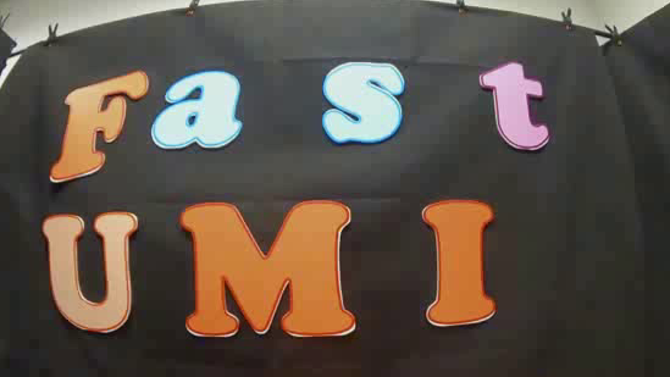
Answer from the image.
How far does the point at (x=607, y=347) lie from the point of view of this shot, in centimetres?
About 77.4 cm.

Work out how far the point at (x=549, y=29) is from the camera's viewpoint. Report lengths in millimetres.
About 1192 mm.

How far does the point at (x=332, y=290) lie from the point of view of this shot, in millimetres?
About 844 mm.

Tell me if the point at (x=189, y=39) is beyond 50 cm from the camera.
Yep.

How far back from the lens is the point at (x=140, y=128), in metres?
About 0.993 m.

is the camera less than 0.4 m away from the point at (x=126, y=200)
Nope.

